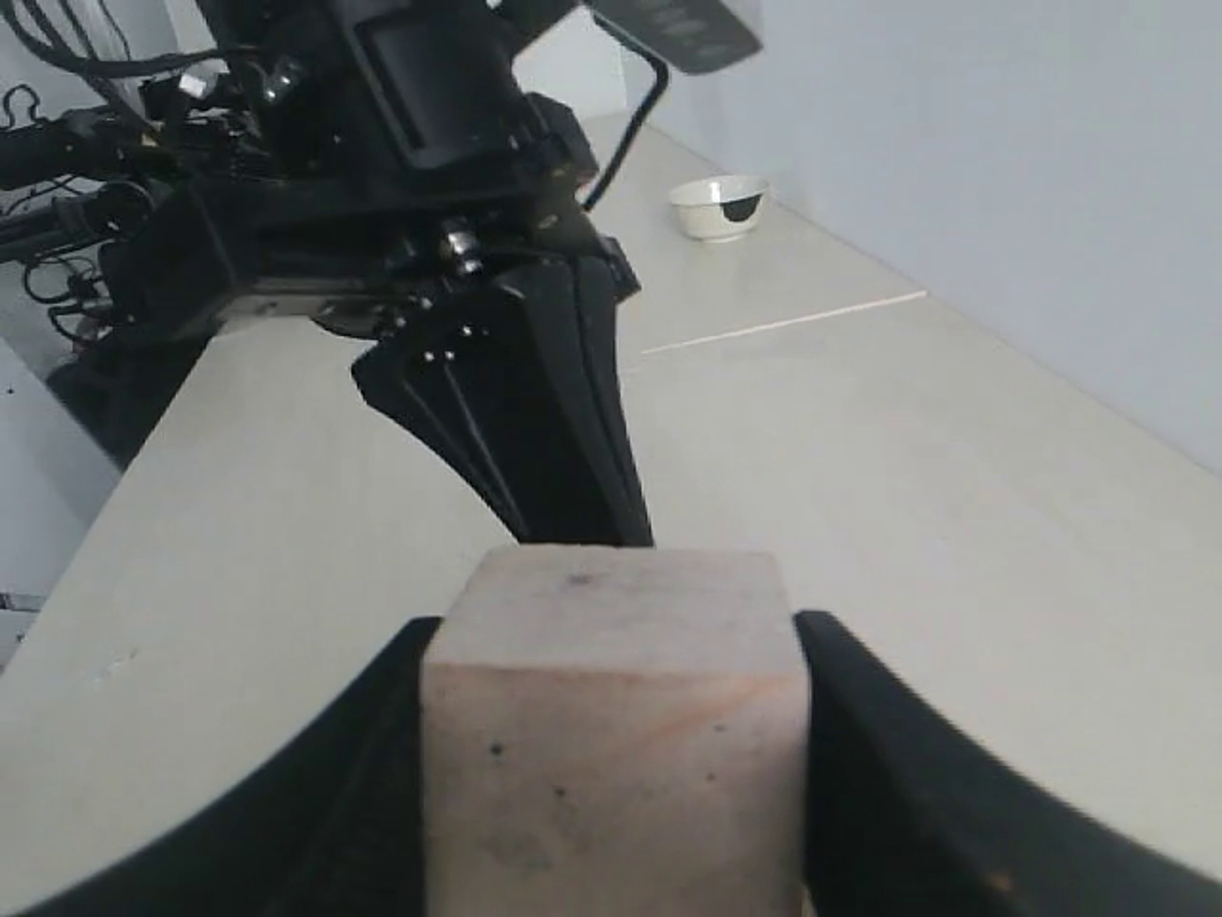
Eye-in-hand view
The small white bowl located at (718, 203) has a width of 9.8 cm.
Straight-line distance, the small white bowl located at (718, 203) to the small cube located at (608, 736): 103.6 cm.
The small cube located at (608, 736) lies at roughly 8.9 cm from the camera.
